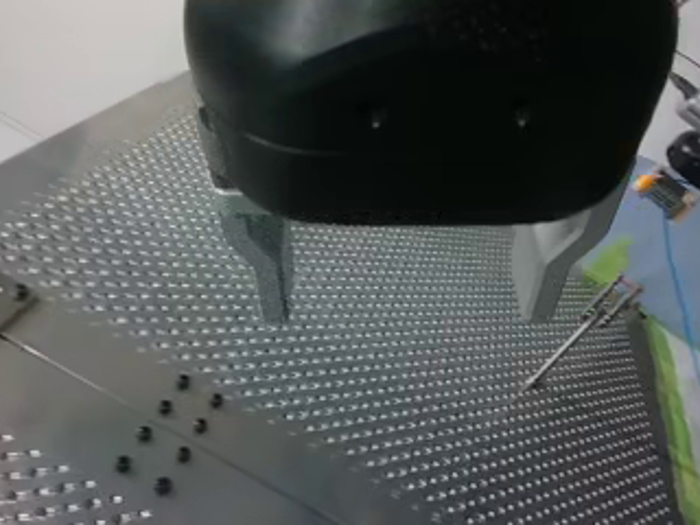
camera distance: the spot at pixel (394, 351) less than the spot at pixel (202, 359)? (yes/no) no
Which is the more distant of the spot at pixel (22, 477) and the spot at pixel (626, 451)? the spot at pixel (626, 451)
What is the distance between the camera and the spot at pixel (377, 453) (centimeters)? approximately 56.8 cm
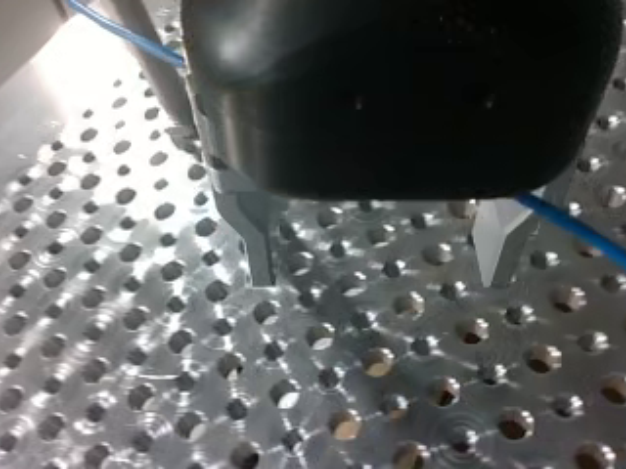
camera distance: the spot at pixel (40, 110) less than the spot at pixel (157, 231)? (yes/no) no
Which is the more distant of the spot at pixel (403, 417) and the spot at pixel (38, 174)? the spot at pixel (38, 174)
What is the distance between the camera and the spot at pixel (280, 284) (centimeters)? approximately 19.4 cm
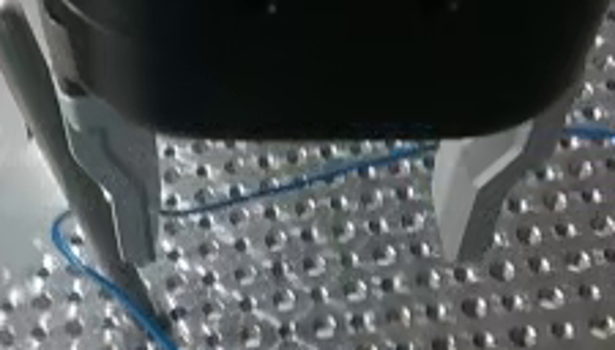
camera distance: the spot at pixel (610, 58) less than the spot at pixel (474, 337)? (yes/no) no
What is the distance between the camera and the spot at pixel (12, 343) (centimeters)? approximately 32.2 cm
